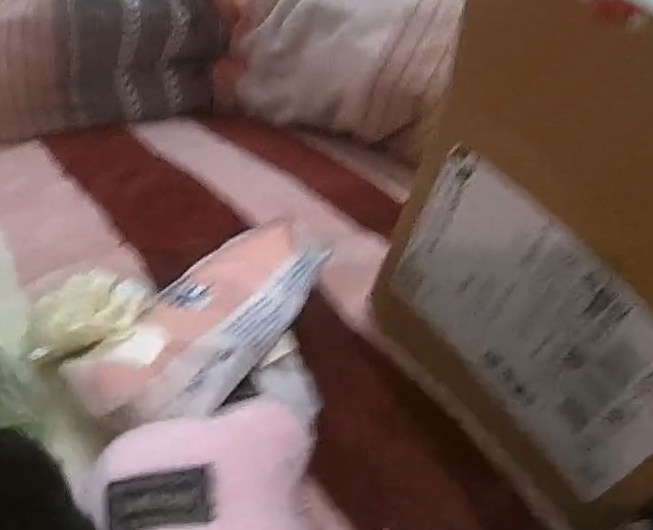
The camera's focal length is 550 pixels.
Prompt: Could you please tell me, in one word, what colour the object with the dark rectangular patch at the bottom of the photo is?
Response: Pink

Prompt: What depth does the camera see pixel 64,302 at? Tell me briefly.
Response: That's 181 mm.

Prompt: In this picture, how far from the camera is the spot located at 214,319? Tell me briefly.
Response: 179 mm, roughly.

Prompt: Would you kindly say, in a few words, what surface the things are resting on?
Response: A striped fabric cover

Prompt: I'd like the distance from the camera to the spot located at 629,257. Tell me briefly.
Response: 161 mm, roughly.

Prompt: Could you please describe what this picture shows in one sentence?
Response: A slightly blurry view shows a brown cardboard box with a large white label beside a soft pink item, a plastic-looking packet and a crumpled cream item on striped fabric, with cushions behind them.

